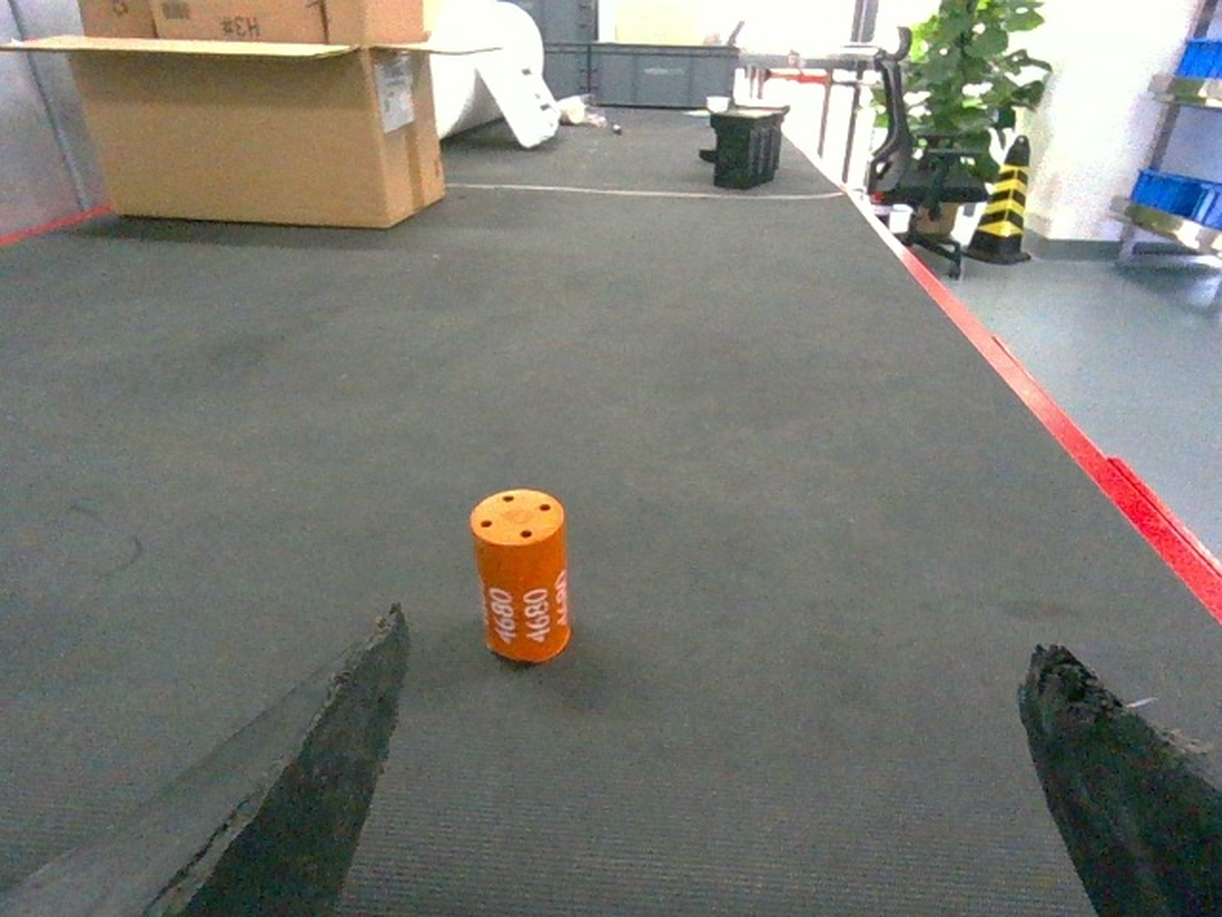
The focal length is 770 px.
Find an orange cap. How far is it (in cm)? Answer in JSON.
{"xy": [516, 524], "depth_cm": 36.4}
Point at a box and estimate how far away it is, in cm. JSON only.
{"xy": [239, 27], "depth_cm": 107.6}
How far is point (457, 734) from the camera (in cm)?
35.7
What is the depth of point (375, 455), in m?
0.582
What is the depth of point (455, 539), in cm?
48.7
